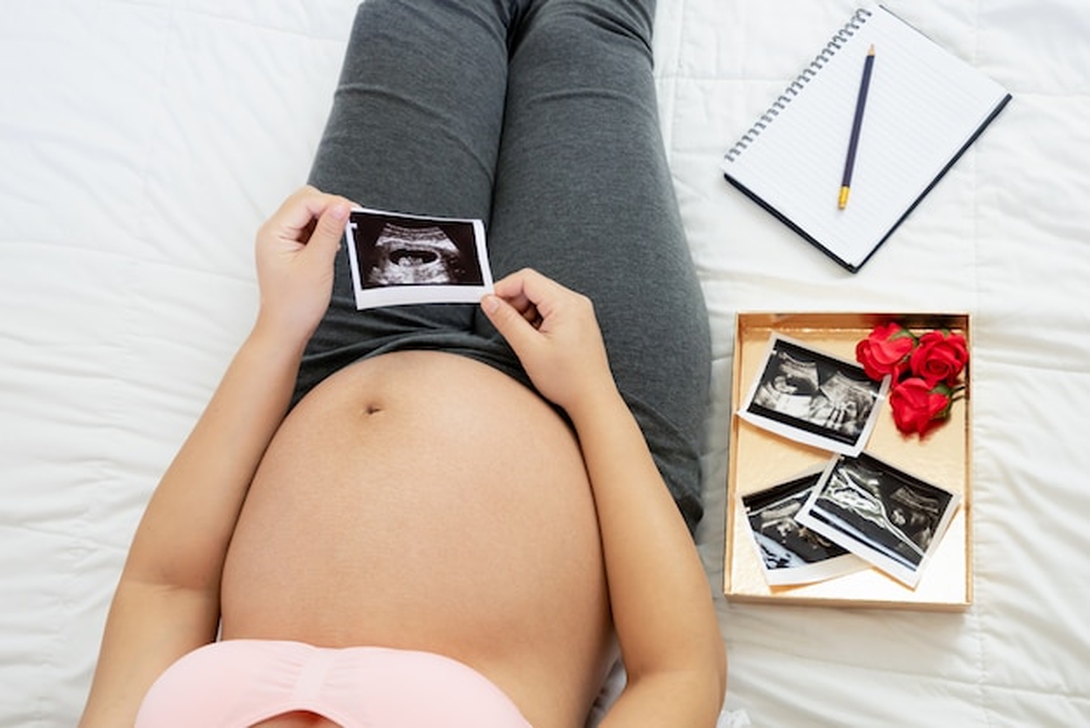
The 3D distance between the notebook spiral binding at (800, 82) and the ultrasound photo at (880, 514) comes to 45 centimetres.
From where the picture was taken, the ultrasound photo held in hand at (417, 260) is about 135 centimetres away.
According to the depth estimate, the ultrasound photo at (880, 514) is 140 centimetres from the camera.
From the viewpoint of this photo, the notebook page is 157 centimetres away.
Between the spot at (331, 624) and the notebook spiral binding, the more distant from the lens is the notebook spiral binding.
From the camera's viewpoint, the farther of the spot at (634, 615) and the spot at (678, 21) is the spot at (678, 21).
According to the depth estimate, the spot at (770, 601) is 140 centimetres from the camera.
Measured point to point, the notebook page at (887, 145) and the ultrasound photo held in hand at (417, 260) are 49 centimetres apart.
